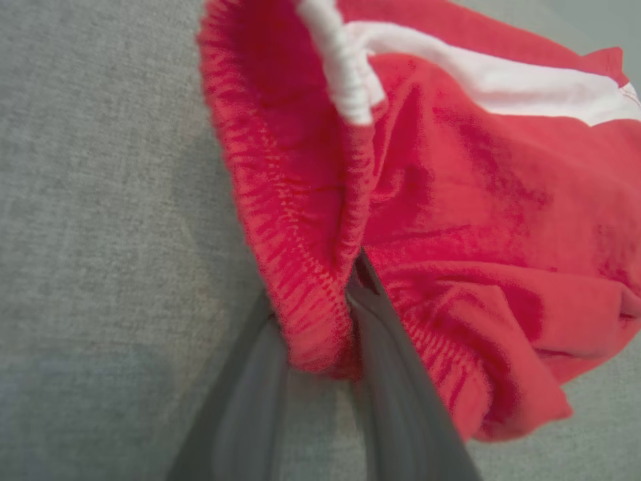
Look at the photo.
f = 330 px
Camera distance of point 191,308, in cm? about 8.4 centimetres
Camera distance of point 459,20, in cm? about 12.3 centimetres
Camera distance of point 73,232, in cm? about 7.6 centimetres
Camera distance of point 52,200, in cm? about 7.6 centimetres
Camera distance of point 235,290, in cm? about 9.0 centimetres
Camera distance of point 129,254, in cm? about 8.1 centimetres
